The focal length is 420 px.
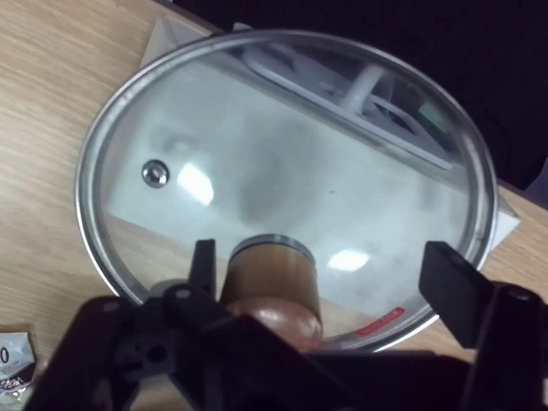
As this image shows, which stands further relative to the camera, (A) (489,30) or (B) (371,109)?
(A) (489,30)

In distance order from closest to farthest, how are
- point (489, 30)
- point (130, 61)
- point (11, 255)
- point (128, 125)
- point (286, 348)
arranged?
point (286, 348)
point (128, 125)
point (130, 61)
point (11, 255)
point (489, 30)

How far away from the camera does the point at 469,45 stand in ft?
3.245

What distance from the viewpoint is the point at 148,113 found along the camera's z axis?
0.162 metres

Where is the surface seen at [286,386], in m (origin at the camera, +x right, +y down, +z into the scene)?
(0.002, 0.033, 0.076)

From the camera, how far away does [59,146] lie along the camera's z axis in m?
0.224

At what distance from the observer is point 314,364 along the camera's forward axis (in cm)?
8.2

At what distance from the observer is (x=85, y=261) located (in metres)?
0.263

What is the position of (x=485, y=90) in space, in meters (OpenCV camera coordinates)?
(0.504, -0.274, 1.042)

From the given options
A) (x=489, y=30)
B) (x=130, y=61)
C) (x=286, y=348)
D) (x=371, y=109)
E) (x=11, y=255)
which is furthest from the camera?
(x=489, y=30)

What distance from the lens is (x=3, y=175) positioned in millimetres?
230

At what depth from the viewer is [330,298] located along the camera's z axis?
0.695 feet

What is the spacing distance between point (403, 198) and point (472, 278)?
0.204ft

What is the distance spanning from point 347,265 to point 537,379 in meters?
0.122

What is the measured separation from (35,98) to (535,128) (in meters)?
1.182

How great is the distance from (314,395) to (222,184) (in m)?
0.116

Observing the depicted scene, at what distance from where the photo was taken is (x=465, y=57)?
100.1 cm

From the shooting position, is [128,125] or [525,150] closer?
[128,125]

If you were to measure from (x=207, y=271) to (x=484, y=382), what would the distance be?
0.080 m

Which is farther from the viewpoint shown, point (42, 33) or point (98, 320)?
point (42, 33)

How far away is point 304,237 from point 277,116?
0.058 metres

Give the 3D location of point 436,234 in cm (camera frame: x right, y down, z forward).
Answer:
(7.6, 1.4, 20.2)

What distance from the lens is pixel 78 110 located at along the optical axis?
216 millimetres
